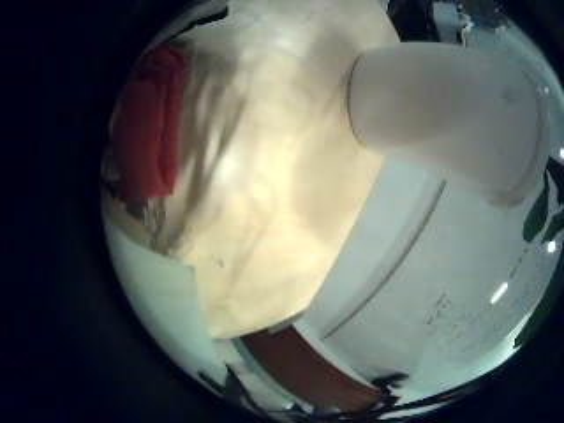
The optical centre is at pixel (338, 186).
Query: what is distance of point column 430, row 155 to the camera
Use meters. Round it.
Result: About 0.11m from the camera.
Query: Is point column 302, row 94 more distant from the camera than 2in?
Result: Yes.
